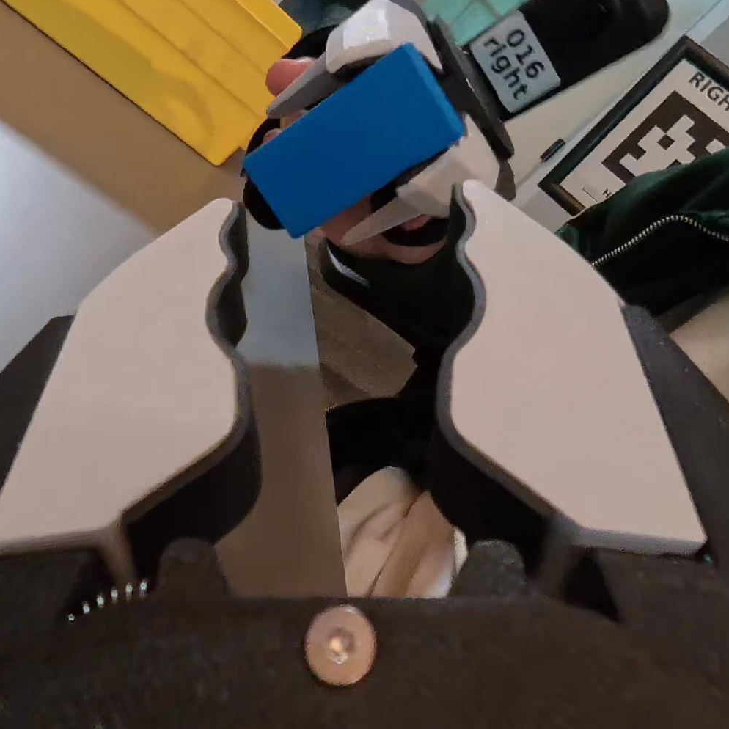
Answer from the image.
depth of point (617,476)
A: 7.3 cm
B: 15.4 cm
C: 32.7 cm
-> A
Depth to point (150,219), please.
A: 29.7 cm
B: 48.5 cm
-> A
Given point (379,570) and point (292,145), return the one farther from the camera.
A: point (292,145)
B: point (379,570)
-> B
What's farther from the viewpoint: point (400,545) or point (127,548)?
A: point (127,548)
B: point (400,545)
-> B
